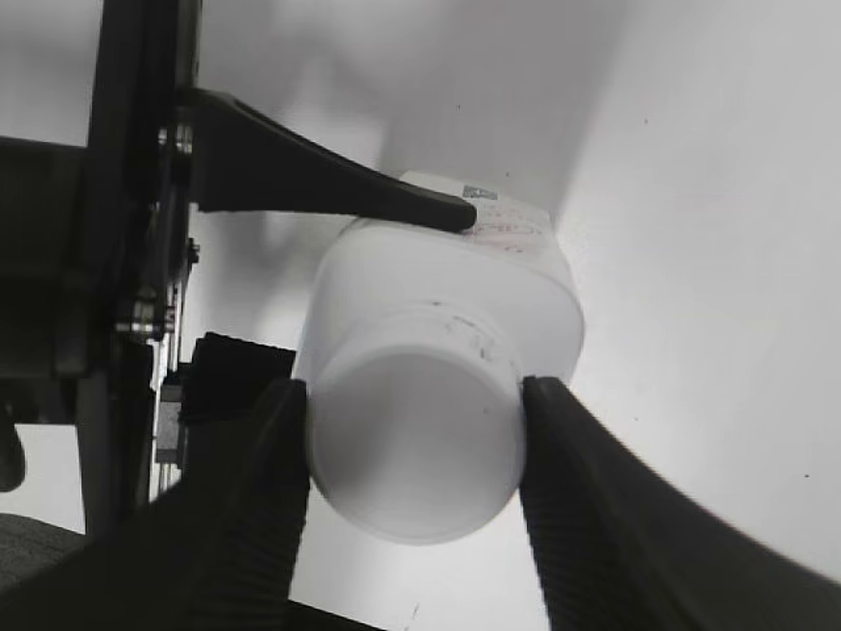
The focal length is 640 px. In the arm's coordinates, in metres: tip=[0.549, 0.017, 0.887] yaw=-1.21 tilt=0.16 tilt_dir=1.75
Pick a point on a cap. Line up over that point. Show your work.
Cap: at (414, 442)
Going straight down, the gripper lands at: (417, 427)
Error right in the picture ≈ 0.002 m
Error up in the picture ≈ 0.008 m, after correcting for the viewing angle (in raw pixels, the point is below the landing spot)
Picture right, in the arm's axes = (cos(yaw), sin(yaw)) = (cos(-1.21), sin(-1.21)) = (0.353, -0.936)
Picture up, in the arm's axes = (-sin(yaw), cos(yaw)) = (0.936, 0.353)
Move = error right × picture right + error up × picture up = 0.002 × (0.353, -0.936) + 0.008 × (0.936, 0.353) = (0.008, 0.001) m
Target = tip + move = (0.549, 0.017) + (0.008, 0.001) = (0.557, 0.018) m
Distance to move = √(0.008² + 0.001²) = 0.008 m
Lined up before moving (within 0.02 m)? 0.008 < 0.02, so yes
